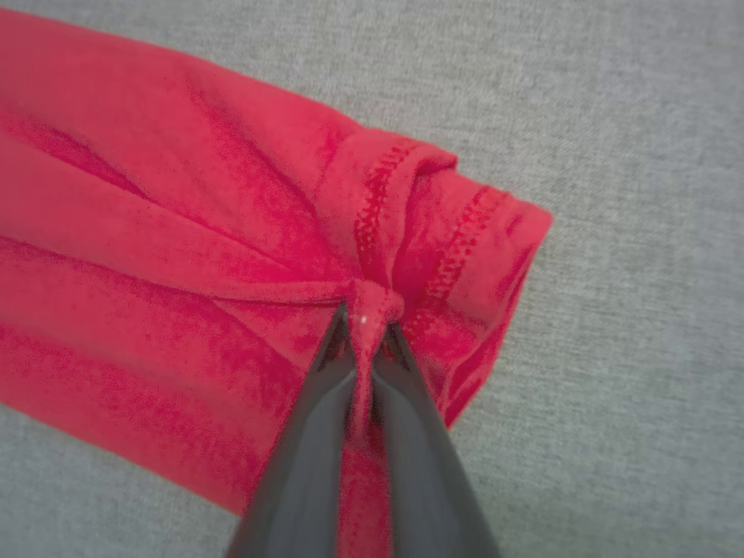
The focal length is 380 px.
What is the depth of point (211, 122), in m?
0.113
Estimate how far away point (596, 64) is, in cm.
11.0
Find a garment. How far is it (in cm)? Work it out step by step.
Location: (130, 214)
Edges: (80, 437), (219, 67)
Size in the image = sqrt((219 - 80)^2 + (437 - 67)^2) = 395 px
Actual size ≈ 12.4 cm
Distance = focal length * actual size / size in the image = 380 * 12.4 / 395 = 11.9 cm
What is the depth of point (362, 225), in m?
0.090
